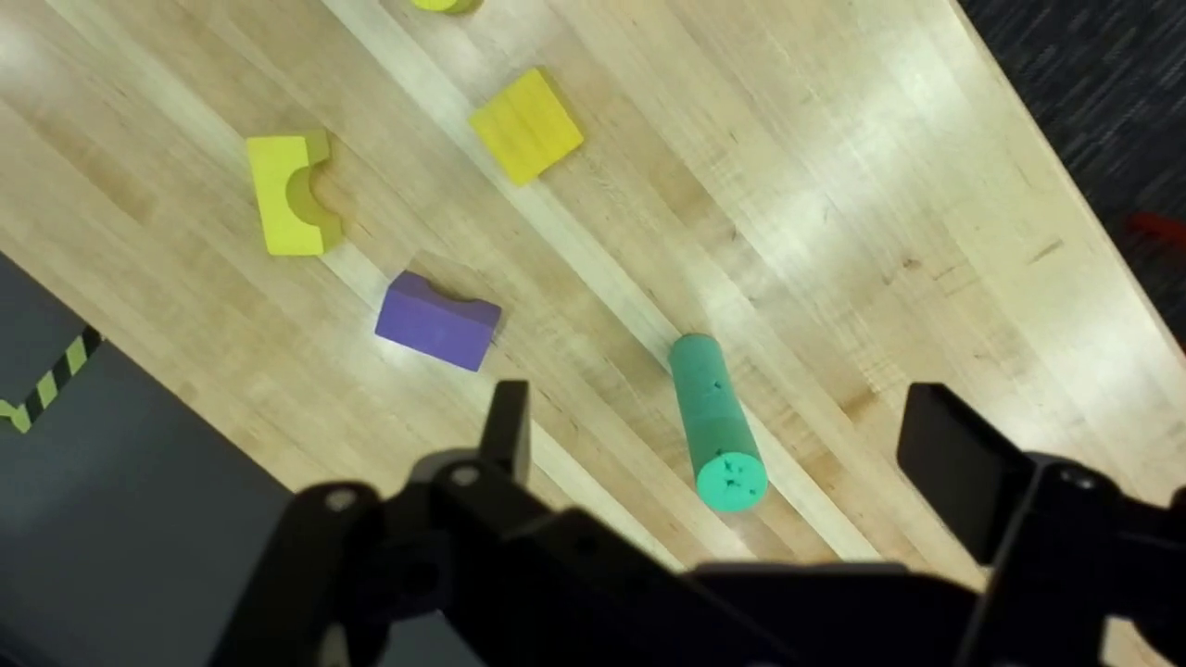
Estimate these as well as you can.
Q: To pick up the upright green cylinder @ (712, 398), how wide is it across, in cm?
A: 3.7 cm.
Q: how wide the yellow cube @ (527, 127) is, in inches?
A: 2.0 in.
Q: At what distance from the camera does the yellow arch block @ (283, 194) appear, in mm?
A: 430 mm.
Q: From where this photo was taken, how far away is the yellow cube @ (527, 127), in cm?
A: 39.7 cm.
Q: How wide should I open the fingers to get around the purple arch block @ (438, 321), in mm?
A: 45 mm.
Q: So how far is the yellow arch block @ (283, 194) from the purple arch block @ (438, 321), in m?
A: 0.125 m.
